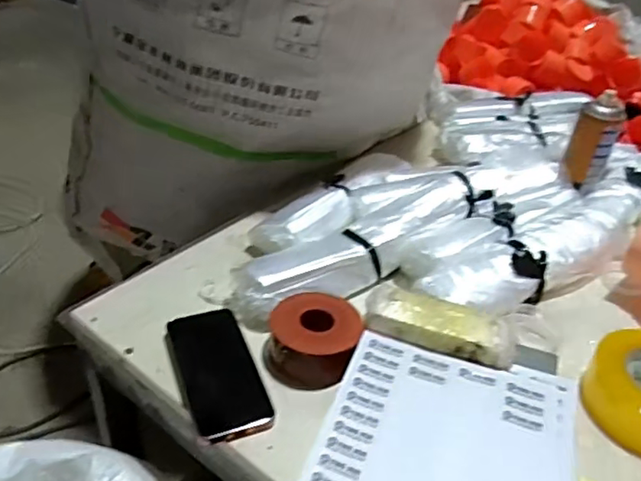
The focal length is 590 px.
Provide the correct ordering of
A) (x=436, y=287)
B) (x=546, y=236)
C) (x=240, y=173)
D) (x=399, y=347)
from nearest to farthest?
(x=399, y=347) → (x=436, y=287) → (x=546, y=236) → (x=240, y=173)

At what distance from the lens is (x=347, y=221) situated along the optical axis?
0.81 meters

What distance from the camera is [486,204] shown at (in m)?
0.86

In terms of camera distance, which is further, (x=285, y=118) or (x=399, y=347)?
(x=285, y=118)

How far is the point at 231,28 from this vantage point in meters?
0.82

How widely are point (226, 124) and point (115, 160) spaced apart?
24.2 cm

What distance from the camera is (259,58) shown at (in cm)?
84.3

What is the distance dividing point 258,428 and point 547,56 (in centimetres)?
151.1

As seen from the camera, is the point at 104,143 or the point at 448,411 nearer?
the point at 448,411

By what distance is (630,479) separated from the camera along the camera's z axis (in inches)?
21.91

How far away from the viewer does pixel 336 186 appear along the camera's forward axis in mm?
865

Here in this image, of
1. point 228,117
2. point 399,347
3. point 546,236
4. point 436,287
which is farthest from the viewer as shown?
point 228,117

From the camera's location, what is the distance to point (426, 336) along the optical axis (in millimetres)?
620

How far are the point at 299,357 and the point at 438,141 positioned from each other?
587 millimetres

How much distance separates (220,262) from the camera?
2.527 ft

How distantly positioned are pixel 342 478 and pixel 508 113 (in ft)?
2.82

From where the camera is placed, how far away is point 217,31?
2.706 ft

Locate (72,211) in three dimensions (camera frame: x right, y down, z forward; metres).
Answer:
(-0.463, -0.054, 1.110)

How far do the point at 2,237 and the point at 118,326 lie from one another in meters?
1.16

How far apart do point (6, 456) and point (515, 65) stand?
1.62 meters

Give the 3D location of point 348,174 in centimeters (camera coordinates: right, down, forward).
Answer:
(4.3, -10.2, 92.3)

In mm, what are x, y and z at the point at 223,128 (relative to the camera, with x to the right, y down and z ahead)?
(-147, -170, 897)
